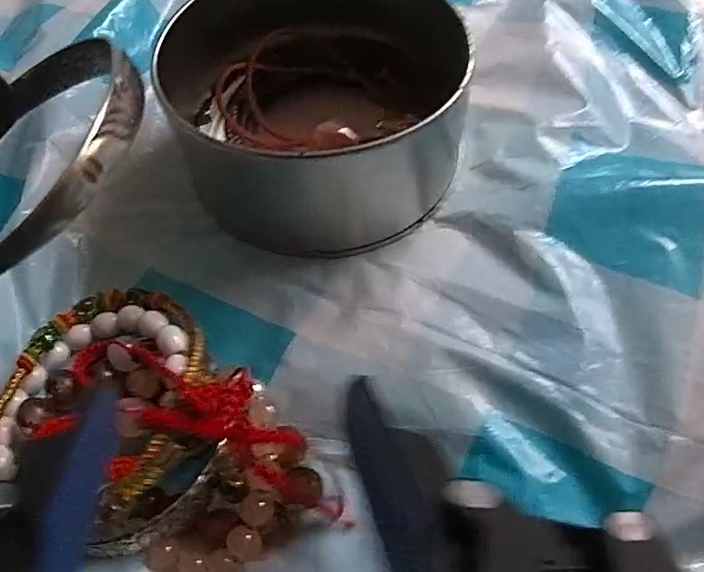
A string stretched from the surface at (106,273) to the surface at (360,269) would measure 83 mm.
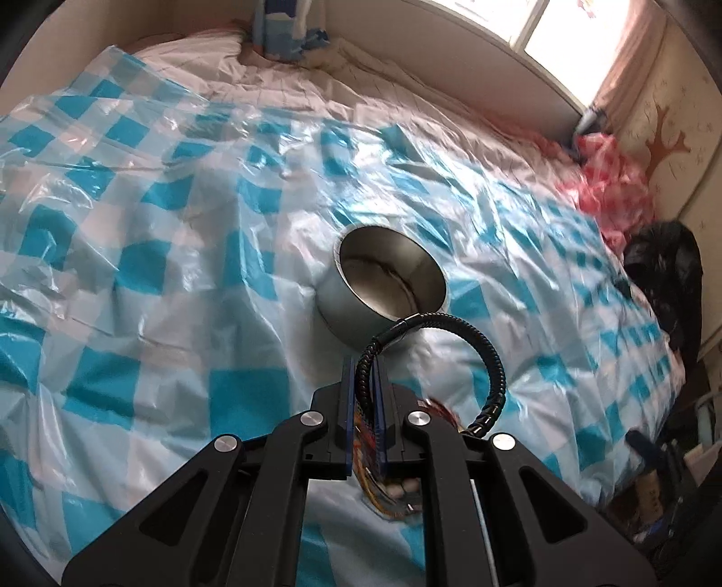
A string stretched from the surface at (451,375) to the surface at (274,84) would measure 711 mm.
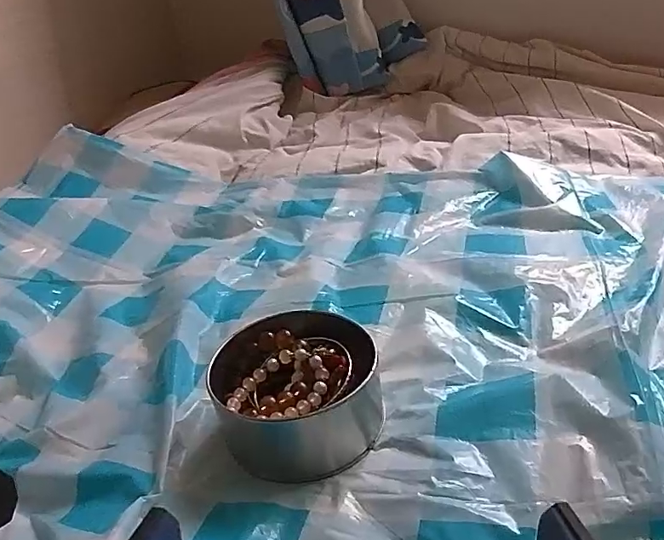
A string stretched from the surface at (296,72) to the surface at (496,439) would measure 928 mm.
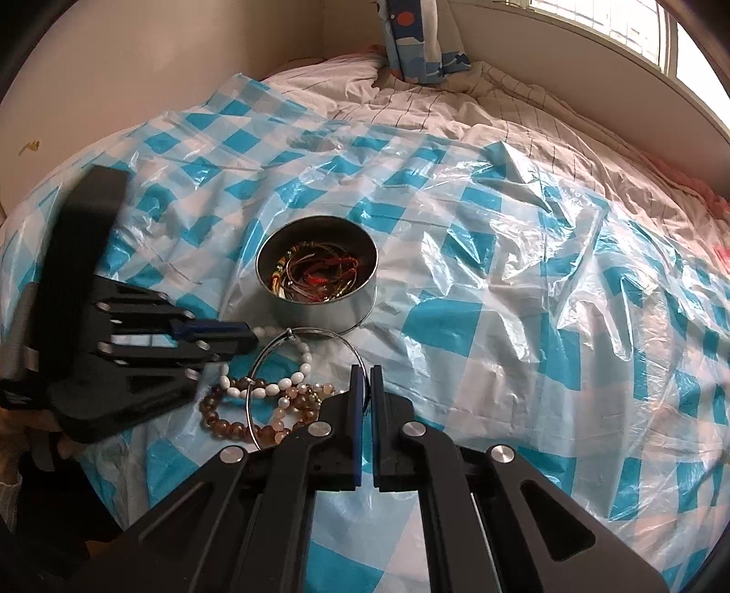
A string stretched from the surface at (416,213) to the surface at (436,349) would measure 177 mm.
